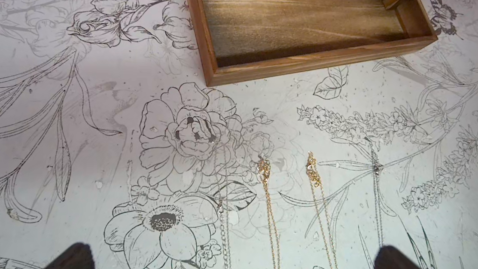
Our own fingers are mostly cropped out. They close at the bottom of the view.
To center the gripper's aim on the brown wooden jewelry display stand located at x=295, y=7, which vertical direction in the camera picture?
Up.
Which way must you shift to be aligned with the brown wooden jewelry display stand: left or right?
Right.
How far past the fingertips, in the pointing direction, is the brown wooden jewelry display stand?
Approximately 0.322 m.
